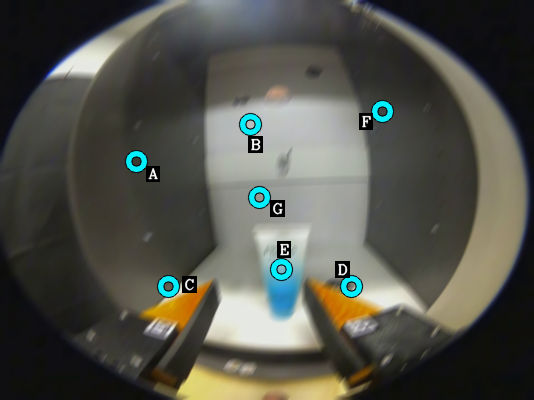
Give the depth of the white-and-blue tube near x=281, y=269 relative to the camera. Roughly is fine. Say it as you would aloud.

Fifteen centimetres.

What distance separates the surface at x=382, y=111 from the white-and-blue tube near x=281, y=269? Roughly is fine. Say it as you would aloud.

Thirty-three centimetres.

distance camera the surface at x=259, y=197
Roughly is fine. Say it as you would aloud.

Thirty-seven centimetres.

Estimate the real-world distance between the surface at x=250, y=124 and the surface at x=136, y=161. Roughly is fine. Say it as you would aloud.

Twenty-five centimetres.

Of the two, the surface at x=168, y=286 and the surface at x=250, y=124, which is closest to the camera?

The surface at x=168, y=286.

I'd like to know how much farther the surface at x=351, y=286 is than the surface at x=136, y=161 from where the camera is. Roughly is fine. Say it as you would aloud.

Four centimetres.

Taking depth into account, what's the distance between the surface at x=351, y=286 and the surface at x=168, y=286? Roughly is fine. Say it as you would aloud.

Twenty-eight centimetres.

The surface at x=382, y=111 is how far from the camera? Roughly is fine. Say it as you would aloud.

Twenty-three centimetres.

